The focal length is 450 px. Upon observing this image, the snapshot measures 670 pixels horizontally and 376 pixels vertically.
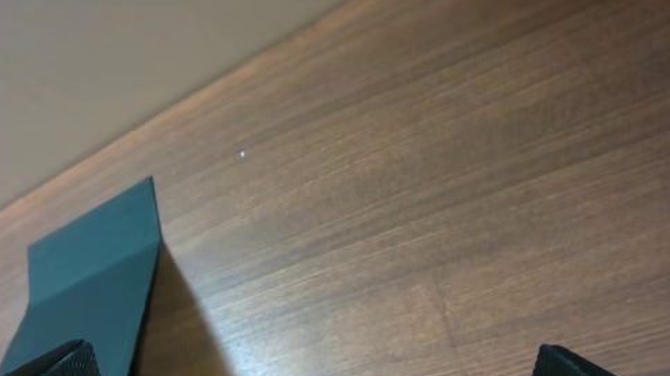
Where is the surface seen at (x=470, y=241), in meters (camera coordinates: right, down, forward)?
(0.102, 0.041, 0.341)

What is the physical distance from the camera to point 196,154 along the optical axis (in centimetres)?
47.4

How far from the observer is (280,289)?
0.387 meters

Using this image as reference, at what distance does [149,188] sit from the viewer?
48.5 cm

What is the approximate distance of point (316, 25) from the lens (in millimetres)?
468

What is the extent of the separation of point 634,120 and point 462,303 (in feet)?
0.589

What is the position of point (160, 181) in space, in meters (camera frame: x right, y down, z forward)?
(-0.191, -0.008, 0.481)

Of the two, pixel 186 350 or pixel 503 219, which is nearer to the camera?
pixel 503 219

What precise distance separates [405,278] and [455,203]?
0.071m

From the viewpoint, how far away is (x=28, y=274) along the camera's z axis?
51.6 cm

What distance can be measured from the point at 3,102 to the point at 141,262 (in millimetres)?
215

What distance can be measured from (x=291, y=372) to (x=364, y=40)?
0.311 metres

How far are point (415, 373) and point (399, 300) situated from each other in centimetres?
5.4

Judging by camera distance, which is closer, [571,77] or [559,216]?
[559,216]

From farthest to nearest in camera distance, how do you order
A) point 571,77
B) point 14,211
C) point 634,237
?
point 14,211, point 571,77, point 634,237

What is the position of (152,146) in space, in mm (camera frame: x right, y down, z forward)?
(-209, -47, 504)

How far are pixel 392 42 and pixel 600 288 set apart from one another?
26.9 cm

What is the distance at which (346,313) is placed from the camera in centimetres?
35.9

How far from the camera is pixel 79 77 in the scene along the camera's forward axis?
44.5 cm

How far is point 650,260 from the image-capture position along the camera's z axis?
0.296m

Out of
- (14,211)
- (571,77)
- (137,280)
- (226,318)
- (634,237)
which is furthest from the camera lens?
(14,211)

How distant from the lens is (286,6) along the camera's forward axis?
44.8cm

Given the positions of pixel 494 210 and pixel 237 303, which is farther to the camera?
pixel 237 303
